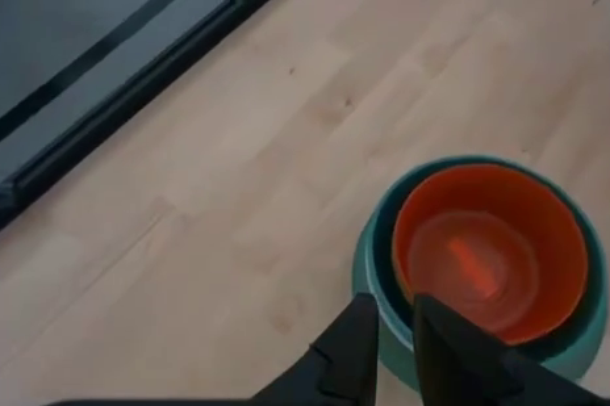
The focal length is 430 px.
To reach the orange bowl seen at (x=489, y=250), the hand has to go right.
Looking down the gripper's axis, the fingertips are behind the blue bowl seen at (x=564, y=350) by 11.4 centimetres.
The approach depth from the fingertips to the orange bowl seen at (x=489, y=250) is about 18.3 centimetres.
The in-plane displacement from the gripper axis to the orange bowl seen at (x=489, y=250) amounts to 8.1 centimetres right and 5.4 centimetres down.
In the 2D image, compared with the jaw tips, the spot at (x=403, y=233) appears higher.
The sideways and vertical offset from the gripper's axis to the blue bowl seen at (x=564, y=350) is 10.9 centimetres right and 8.9 centimetres down.
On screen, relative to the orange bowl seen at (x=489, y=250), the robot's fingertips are lower.
